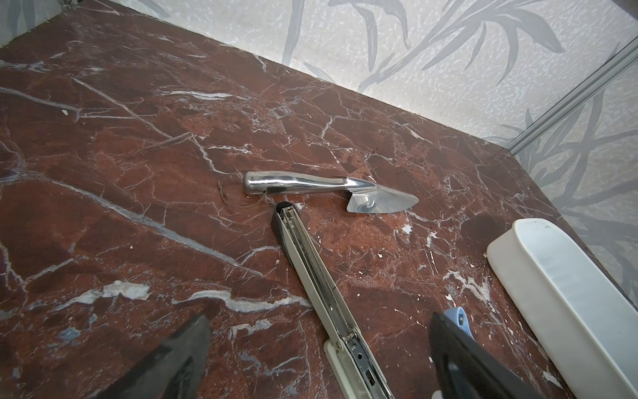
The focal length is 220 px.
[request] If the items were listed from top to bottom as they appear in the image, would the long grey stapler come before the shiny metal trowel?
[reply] no
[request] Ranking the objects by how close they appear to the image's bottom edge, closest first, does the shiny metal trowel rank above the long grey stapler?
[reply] no
